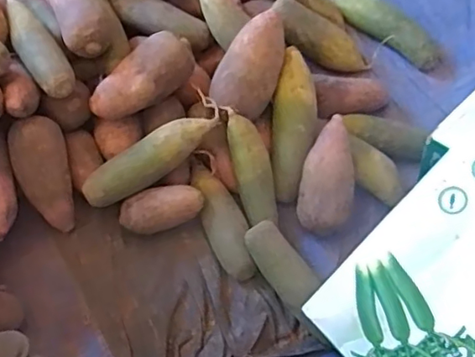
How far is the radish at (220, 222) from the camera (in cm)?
79.6
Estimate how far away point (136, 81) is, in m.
0.737
